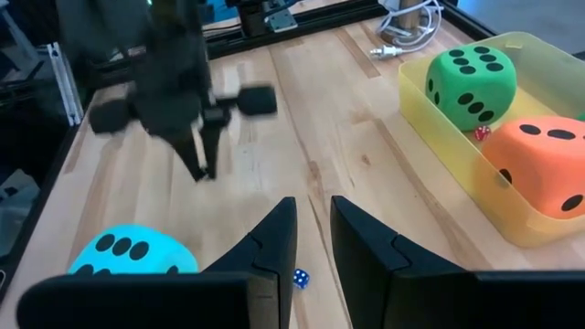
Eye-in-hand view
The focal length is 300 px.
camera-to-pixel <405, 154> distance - 15 in.
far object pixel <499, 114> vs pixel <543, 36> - Pixel <543, 36>.
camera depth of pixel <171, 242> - 10 in.
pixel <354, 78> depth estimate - 20 in.
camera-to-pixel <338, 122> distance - 17 in.
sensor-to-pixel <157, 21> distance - 9 in.
